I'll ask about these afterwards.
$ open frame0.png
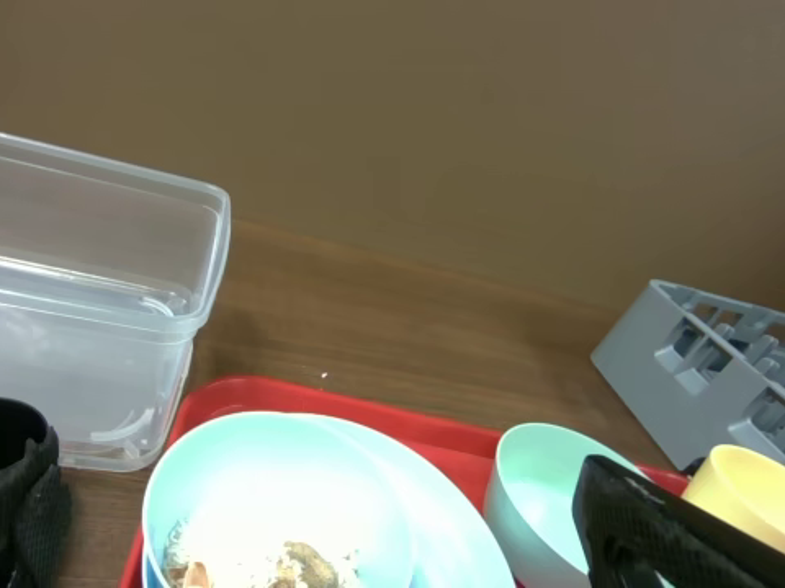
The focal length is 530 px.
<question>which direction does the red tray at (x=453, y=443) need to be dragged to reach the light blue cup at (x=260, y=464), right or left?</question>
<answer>left</answer>
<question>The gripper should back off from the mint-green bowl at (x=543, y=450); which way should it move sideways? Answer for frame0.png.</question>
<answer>left</answer>
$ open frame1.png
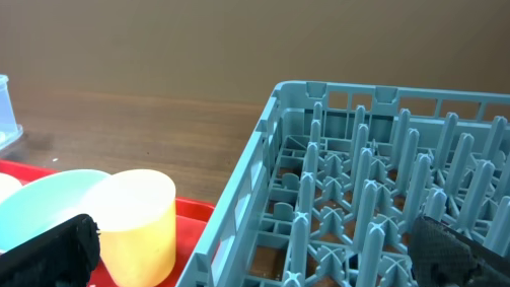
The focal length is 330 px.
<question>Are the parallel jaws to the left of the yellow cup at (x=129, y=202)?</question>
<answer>no</answer>
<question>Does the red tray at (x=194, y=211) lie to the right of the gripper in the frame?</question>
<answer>no</answer>
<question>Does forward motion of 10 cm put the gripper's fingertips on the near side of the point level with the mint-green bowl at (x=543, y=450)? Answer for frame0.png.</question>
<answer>yes</answer>
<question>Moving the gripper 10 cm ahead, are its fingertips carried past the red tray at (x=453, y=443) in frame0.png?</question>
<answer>no</answer>
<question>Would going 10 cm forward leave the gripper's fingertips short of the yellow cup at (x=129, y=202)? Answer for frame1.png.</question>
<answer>yes</answer>
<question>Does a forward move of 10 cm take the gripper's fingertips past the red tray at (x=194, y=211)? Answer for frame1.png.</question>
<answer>no</answer>
